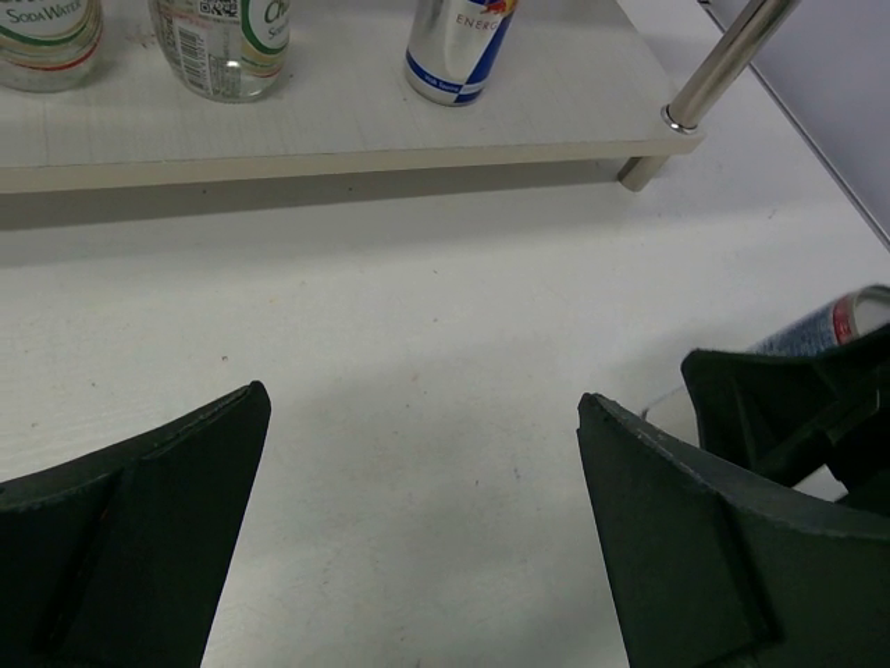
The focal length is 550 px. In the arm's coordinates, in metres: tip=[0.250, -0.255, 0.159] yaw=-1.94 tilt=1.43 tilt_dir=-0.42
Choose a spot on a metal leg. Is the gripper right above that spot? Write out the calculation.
Metal leg: at (718, 66)
Spot straight below the gripper: (341, 517)
Gap right in the picture ≈ 0.199 m
Gap up in the picture ≈ 0.276 m
Picture right, in the arm's axes = (cos(yaw), sin(yaw)) = (cos(-1.94), sin(-1.94)) = (-0.361, -0.933)
Picture up, in the arm's axes = (-sin(yaw), cos(yaw)) = (0.933, -0.361)
Move = gap right × picture right + gap up × picture up = 0.199 × (-0.361, -0.933) + 0.276 × (0.933, -0.361) = (0.186, -0.285) m
Target = tip + move = (0.250, -0.255) + (0.186, -0.285) = (0.436, -0.540) m
Length of the move = √(0.186² + (-0.285)²) = 0.340 m
Lined up (within 0.02 m)? 0.340 ≥ 0.02, so no
